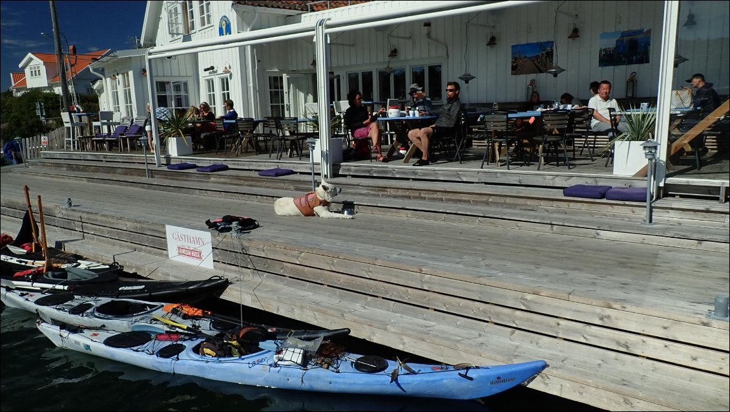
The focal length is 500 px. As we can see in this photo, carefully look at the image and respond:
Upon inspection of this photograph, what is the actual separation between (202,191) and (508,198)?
5742 mm

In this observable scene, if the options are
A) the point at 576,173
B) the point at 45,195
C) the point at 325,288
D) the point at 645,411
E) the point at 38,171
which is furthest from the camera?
the point at 38,171

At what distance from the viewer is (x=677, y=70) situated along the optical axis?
17.3ft

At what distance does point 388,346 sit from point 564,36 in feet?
26.6

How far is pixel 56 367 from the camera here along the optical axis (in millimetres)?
5145

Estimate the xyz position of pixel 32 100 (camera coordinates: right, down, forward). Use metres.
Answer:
(-19.12, -6.06, 28.94)

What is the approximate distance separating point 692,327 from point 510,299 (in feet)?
3.90

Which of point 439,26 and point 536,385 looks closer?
point 536,385

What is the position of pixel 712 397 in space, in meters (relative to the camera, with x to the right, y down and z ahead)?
(2.06, 1.13, 2.98)

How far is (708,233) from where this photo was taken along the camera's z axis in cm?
465

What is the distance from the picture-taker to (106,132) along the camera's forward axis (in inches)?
679

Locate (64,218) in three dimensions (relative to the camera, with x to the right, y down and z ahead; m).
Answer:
(-5.11, 0.22, 8.57)

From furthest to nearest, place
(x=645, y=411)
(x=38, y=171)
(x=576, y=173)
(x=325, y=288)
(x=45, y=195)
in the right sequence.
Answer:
1. (x=38, y=171)
2. (x=45, y=195)
3. (x=576, y=173)
4. (x=325, y=288)
5. (x=645, y=411)

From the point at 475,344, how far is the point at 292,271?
7.46 feet

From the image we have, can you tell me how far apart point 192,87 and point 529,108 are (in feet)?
38.9

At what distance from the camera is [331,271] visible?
5039 mm

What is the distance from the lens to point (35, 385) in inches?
190

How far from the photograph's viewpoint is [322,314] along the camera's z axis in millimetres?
4660

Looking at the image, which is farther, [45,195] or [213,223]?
[45,195]

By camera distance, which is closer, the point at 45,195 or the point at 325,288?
the point at 325,288

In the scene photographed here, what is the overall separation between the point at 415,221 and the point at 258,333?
8.63 feet

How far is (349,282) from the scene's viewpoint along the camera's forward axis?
4.88 m

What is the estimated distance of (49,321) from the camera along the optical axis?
576cm
